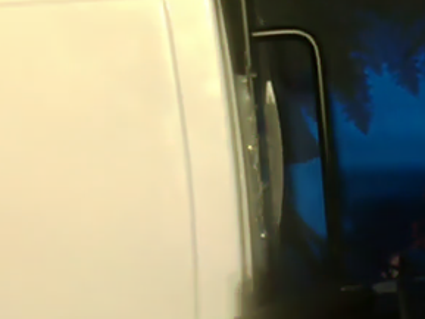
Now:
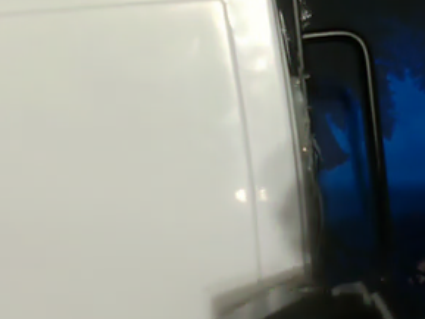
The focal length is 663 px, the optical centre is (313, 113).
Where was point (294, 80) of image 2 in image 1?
[240, 78]
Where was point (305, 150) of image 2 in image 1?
[250, 149]
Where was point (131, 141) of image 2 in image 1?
[70, 138]
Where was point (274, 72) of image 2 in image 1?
[214, 72]
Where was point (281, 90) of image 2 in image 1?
[221, 89]
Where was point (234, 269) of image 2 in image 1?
[172, 268]
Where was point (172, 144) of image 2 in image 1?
[111, 142]
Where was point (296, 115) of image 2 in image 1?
[239, 114]
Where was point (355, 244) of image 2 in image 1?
[328, 238]
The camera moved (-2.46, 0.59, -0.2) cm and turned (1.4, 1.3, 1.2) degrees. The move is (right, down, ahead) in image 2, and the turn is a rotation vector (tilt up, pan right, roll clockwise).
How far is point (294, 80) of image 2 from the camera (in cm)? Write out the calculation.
Same point in image 1: (240, 78)
Lens distortion: small
With the camera's turn undone = (240, 78) rotated by (-1.4, -1.3, -1.2) degrees = (224, 96)
Disparity in x = 224 - 294 = -70 px
Pixels from centre = 224 - 313 = -89 px
Depth = (focal length * move right - pixels from centre * move ahead) / disparity = (663 * (-2.46) - (-89) * (-0.2)) / (-70) = (-1630.98 - 17.8) / (-70) = -1648.78 / (-70) = 23.6 cm
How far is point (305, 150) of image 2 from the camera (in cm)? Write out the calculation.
Same point in image 1: (250, 149)
Lens distortion: small
With the camera's turn undone = (250, 149) rotated by (-1.4, -1.3, -1.2) degrees = (236, 167)
Disparity in x = 236 - 305 = -69 px
Pixels from centre = 236 - 313 = -77 px
Depth = (focal length * move right - pixels from centre * move ahead) / disparity = (663 * (-2.46) - (-77) * (-0.2)) / (-69) = (-1630.98 - 15.4) / (-69) = -1646.38 / (-69) = 23.9 cm
